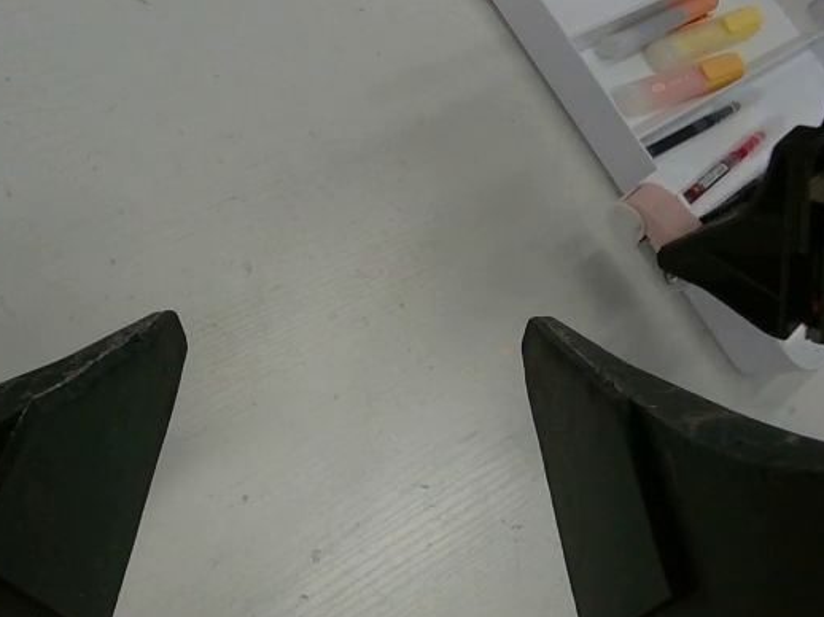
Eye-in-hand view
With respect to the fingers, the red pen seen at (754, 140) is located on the right.
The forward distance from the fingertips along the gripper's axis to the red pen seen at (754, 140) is 11.0 inches.
